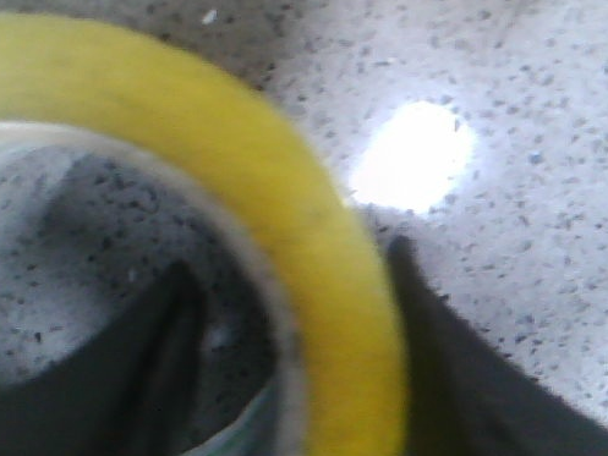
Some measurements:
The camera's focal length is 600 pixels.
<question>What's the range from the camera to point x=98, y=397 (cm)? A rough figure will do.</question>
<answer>7</answer>
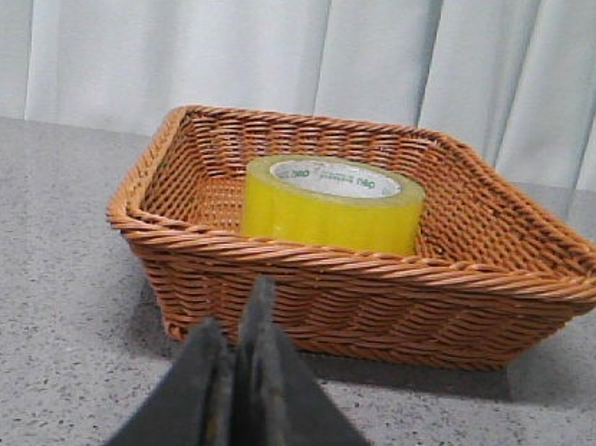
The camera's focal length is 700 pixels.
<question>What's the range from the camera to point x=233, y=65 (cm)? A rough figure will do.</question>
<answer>76</answer>
